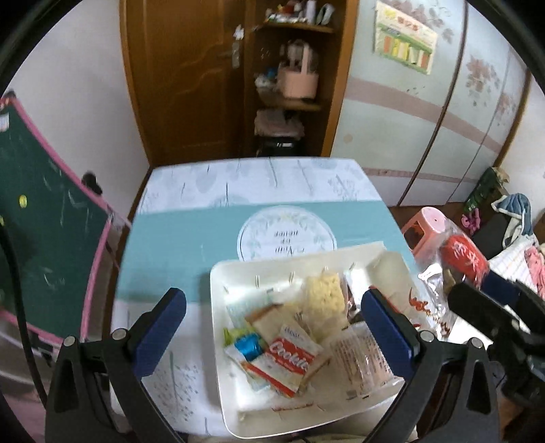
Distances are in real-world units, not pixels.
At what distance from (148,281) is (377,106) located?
1.157 meters

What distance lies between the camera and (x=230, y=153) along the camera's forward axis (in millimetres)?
1638

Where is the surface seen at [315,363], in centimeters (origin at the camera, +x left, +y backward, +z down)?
(-6.0, -23.7, 17.8)

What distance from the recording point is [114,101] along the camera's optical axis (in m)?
0.860

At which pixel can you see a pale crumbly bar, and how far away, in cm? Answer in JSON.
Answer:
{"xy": [324, 300], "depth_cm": 29.8}

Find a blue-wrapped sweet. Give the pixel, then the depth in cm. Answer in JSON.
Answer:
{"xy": [250, 344], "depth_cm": 24.8}

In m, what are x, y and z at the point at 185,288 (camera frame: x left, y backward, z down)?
(0.155, -0.350, 0.104)

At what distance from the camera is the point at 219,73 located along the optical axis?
1089 millimetres

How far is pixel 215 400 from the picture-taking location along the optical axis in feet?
0.764

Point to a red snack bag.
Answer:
(463, 259)

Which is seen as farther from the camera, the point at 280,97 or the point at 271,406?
the point at 280,97

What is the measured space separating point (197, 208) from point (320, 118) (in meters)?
0.807

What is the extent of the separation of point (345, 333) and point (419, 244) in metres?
1.141

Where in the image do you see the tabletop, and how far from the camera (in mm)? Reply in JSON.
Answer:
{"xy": [177, 245], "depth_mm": 404}

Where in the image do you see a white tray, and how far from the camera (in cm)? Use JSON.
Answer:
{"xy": [218, 341], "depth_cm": 23.8}

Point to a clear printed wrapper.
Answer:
(364, 365)

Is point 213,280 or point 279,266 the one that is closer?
point 213,280

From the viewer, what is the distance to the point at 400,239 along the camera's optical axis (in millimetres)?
443

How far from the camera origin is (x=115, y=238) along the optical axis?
1031mm

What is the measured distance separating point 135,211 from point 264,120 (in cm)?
108.1

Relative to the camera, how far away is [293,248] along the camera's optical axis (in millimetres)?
416

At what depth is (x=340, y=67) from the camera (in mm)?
646

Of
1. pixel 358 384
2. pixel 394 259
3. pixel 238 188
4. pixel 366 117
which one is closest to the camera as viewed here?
pixel 358 384
